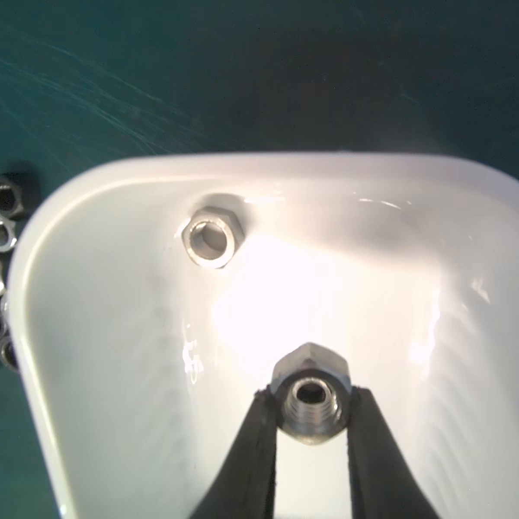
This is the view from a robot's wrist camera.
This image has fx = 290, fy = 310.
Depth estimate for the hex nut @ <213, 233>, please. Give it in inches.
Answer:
5.2 inches
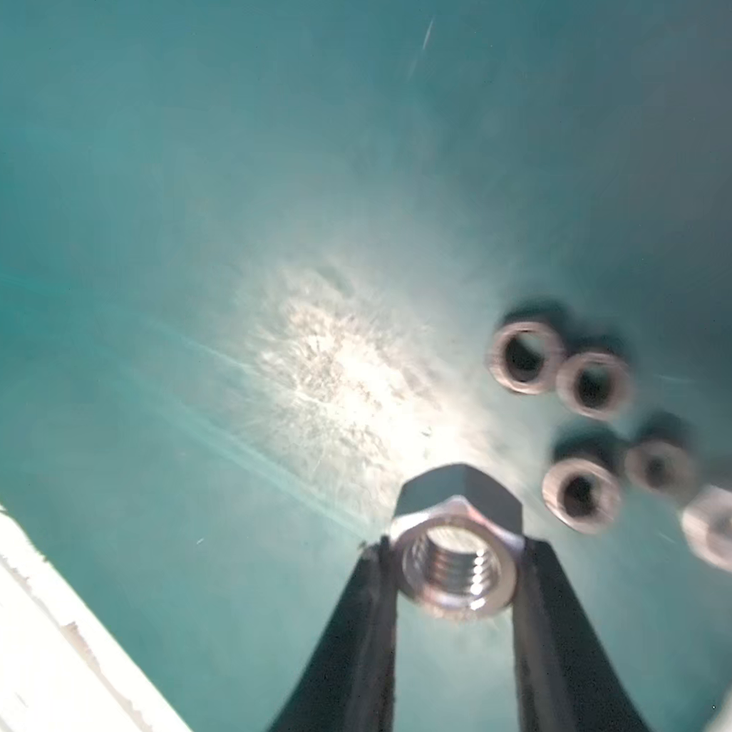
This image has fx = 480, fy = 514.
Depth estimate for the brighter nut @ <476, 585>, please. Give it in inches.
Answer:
3.6 inches
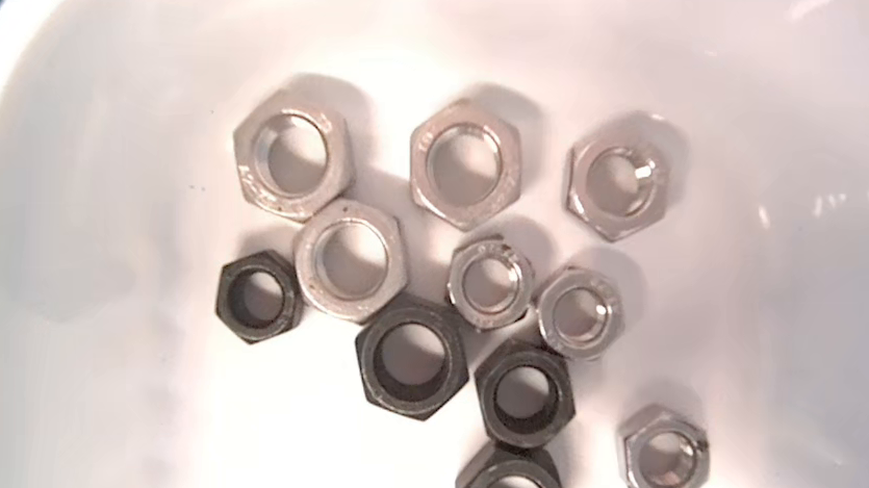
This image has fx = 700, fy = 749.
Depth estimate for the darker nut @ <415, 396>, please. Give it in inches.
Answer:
6.1 inches
